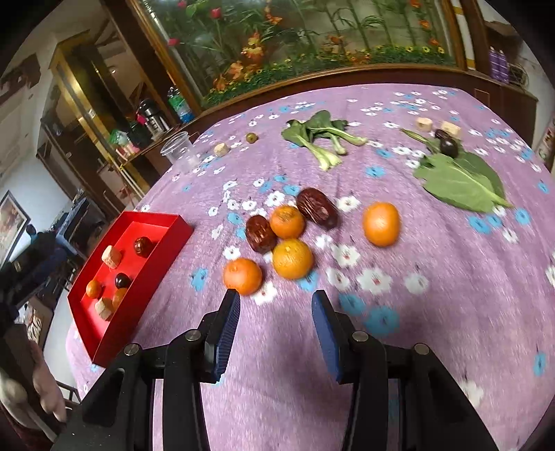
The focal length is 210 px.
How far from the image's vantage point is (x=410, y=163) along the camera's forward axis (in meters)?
0.213

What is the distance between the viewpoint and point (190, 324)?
18.7cm

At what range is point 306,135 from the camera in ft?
1.044

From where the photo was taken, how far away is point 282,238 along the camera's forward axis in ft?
0.658

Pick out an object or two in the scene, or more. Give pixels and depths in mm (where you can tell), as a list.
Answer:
- bok choy [336, 143]: 280 mm
- clear plastic cup [178, 151]
- red date [143, 245]: 273 mm
- large green leaf [457, 180]
- dark round fruit [122, 280]: 247 mm

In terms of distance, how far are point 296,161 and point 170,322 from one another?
26.7cm

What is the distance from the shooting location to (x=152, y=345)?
0.601 feet

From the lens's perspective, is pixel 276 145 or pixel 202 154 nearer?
pixel 276 145

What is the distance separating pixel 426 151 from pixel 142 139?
189.0cm

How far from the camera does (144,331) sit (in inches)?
7.90

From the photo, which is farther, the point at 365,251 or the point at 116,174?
the point at 116,174

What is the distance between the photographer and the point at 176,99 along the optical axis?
3.779 ft

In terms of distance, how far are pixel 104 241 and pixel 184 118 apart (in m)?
1.331

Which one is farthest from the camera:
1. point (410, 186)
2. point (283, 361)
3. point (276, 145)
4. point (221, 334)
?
point (276, 145)

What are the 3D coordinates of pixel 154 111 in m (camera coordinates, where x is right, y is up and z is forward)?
(-1.050, 1.118, 1.403)

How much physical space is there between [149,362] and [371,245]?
0.578 feet

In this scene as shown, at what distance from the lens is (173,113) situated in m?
1.301

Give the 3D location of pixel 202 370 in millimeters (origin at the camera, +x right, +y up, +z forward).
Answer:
(-26, -47, 62)
